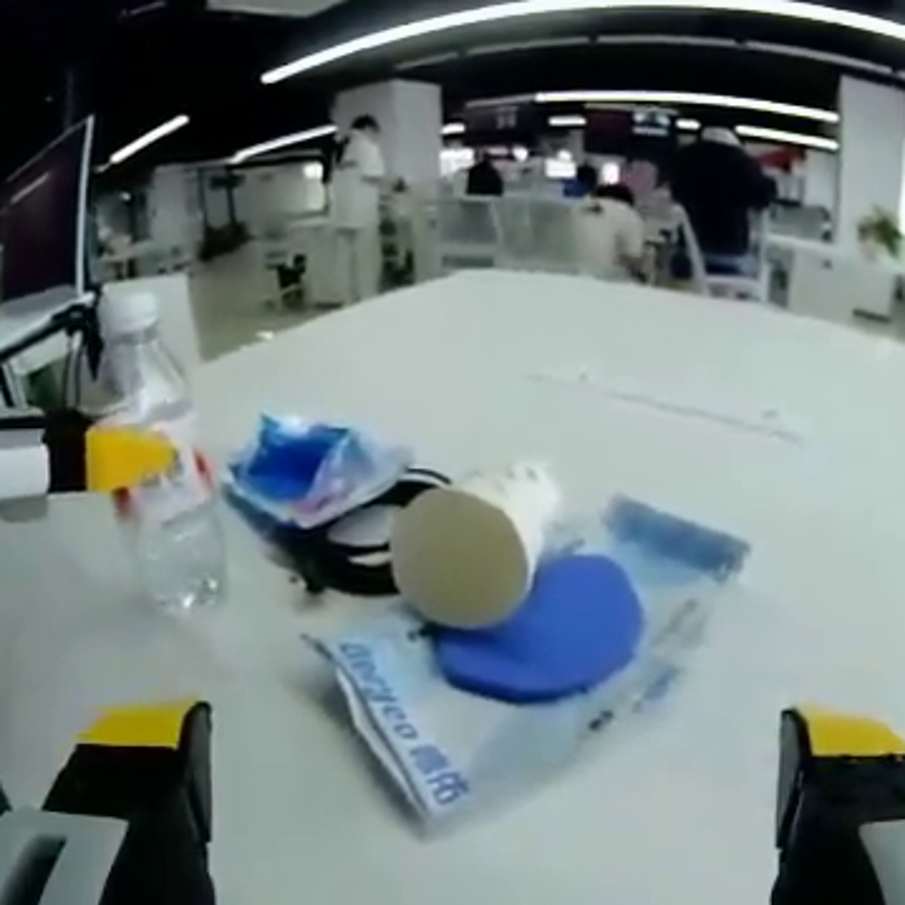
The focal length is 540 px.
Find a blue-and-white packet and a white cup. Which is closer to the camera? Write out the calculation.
Blue-and-white packet: pixel (457, 752), depth ~ 19.6 cm
White cup: pixel (467, 543), depth ~ 23.0 cm
Depths: 19.6 < 23.0
Closer: blue-and-white packet
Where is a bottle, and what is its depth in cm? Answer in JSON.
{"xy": [172, 513], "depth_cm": 24.0}
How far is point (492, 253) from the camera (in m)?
2.946
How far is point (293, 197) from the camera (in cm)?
495.3
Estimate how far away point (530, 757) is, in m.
0.191
